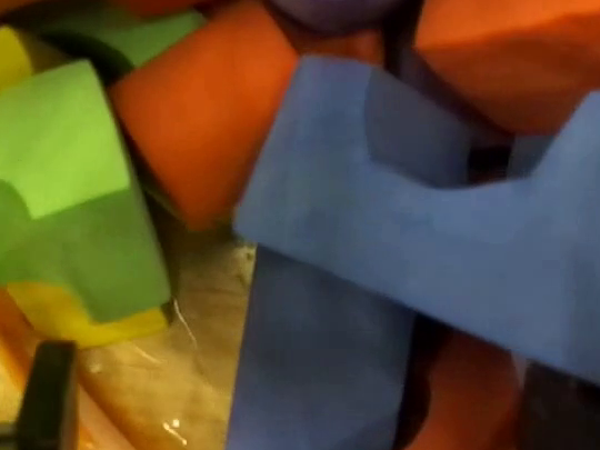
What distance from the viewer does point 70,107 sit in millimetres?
147

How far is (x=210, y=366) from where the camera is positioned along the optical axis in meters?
0.21

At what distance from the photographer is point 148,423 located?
209mm

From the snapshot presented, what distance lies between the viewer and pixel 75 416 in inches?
5.31

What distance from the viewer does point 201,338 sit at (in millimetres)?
206

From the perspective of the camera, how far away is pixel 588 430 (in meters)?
0.14

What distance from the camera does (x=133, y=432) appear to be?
0.21m

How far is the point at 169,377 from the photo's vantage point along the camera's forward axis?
0.683 feet

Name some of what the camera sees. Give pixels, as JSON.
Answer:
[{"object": "notched blue block", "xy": [507, 230]}]
